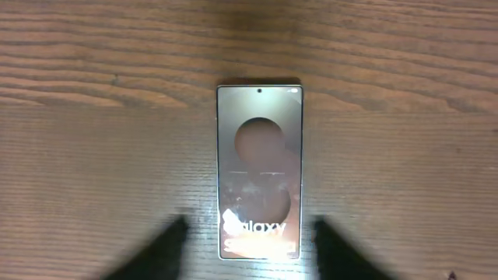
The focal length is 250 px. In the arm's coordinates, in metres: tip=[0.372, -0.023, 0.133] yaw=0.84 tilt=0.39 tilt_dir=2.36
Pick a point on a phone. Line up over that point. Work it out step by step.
Phone: at (259, 148)
Spot straight below the gripper: (246, 167)
Error right in the image ≈ 0.012 m
Error up in the image ≈ 0.018 m
Image right, in the arm's axes = (cos(yaw), sin(yaw)) = (cos(0.84), sin(0.84)) = (0.667, 0.745)
Image up, in the arm's axes = (-sin(yaw), cos(yaw)) = (-0.745, 0.667)
Move = error right · image right + error up · image up = 0.012 · (0.667, 0.745) + 0.018 · (-0.745, 0.667) = (-0.005, 0.021) m
New position = tip + move = (0.372, -0.023) + (-0.005, 0.021) = (0.367, -0.002) m
Distance to move = √((-0.005)² + 0.021²) = 0.022 m
Lined up already (within 0.02 m)? 0.022 ≥ 0.02, so no
